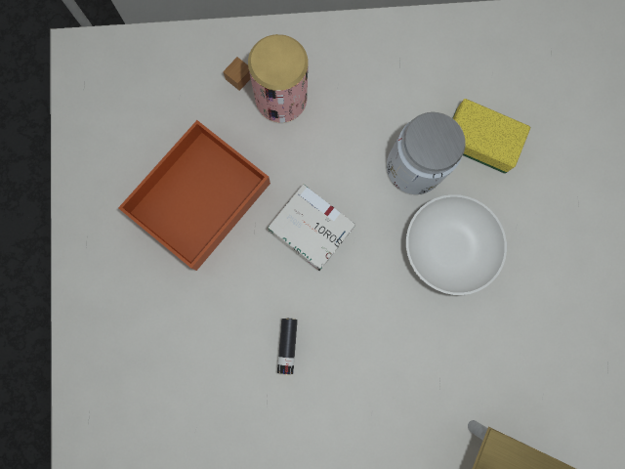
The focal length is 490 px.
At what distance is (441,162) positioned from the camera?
58.8cm

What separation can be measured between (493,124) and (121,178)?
20.47 inches

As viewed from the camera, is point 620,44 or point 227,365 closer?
point 227,365

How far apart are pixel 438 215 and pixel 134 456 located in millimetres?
509

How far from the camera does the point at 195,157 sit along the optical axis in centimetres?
69.0

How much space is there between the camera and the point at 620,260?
0.685m

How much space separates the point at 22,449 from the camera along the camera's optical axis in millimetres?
1472

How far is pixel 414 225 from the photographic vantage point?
2.174 ft

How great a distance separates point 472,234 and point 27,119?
156.0 cm

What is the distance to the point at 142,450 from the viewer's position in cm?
62.8

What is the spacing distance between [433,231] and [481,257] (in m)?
0.074

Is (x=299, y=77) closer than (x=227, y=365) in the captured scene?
Yes

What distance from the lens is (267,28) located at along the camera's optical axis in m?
0.728

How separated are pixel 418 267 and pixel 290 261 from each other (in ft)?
0.565

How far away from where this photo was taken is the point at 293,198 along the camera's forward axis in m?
0.659

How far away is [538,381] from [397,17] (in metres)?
0.554

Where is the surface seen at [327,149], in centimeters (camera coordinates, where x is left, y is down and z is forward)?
(-2.2, -12.0, 70.0)

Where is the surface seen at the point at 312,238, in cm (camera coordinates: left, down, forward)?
(0.1, 0.6, 65.1)

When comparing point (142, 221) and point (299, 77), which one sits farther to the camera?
point (142, 221)

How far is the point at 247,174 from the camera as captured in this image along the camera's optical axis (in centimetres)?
68.8

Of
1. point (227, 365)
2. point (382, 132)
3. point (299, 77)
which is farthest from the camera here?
point (382, 132)

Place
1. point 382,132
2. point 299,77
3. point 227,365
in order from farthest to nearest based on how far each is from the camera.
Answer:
1. point 382,132
2. point 227,365
3. point 299,77

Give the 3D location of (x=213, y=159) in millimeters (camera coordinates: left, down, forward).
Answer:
(139, -105, 690)
